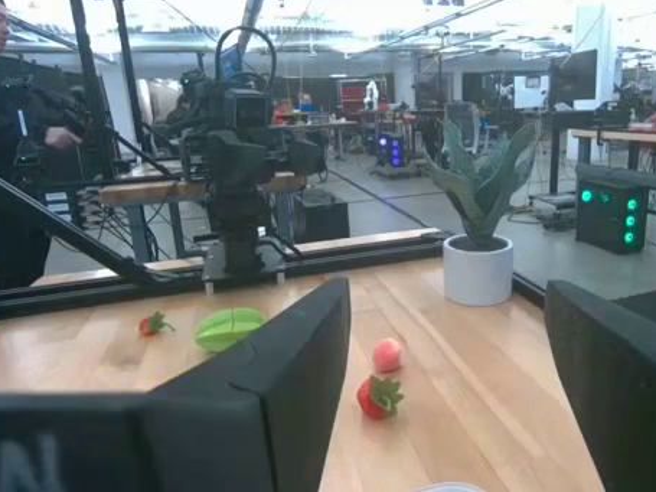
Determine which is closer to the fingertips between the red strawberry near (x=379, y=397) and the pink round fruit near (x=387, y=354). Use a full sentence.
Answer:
The fingertips lie closer to one of the red strawberry near (x=379, y=397) and the pink round fruit near (x=387, y=354): the red strawberry.
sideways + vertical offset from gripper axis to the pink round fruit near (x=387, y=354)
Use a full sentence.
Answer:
The sideways and vertical offset from the gripper's axis to the pink round fruit near (x=387, y=354) is 21 mm left and 229 mm down.
